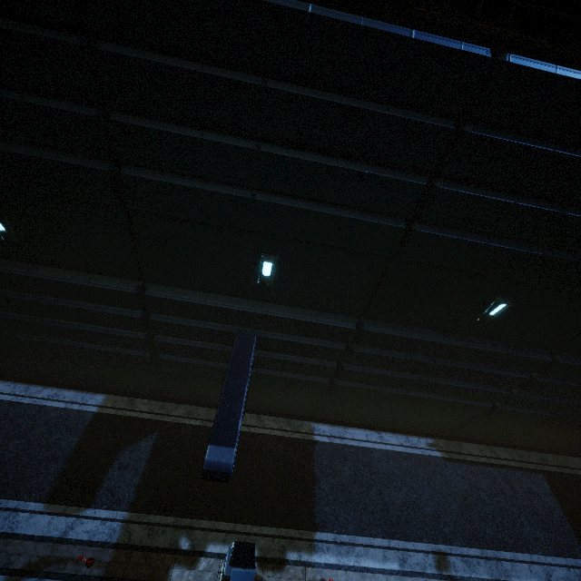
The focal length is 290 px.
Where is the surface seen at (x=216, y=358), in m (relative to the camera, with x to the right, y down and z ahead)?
(-2.37, 2.16, 9.30)

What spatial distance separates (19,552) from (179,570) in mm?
4252

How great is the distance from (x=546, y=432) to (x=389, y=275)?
1116 centimetres

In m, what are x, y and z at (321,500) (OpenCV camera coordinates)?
(1.07, 7.18, 9.92)

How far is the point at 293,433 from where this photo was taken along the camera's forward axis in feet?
37.5

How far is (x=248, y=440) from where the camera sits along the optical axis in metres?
10.9

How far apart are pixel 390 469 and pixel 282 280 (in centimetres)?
893

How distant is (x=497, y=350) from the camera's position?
842 centimetres

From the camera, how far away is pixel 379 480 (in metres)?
10.7

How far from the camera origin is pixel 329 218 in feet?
19.6

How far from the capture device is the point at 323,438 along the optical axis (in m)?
11.5

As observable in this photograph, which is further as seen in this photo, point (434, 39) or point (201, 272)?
point (201, 272)

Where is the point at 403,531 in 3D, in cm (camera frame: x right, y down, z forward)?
(377, 803, 968)

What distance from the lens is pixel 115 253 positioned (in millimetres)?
7090

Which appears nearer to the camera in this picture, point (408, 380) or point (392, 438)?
point (408, 380)

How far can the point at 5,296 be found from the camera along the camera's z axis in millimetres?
7945

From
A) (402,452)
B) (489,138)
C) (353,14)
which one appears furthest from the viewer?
(402,452)

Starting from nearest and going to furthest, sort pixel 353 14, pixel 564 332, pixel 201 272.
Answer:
pixel 353 14, pixel 201 272, pixel 564 332

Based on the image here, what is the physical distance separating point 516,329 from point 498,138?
5614mm

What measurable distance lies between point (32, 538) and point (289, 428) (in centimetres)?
805

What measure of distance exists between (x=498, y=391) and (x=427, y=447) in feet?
13.2

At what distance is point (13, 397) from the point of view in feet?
34.8

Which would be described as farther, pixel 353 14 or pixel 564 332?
pixel 564 332
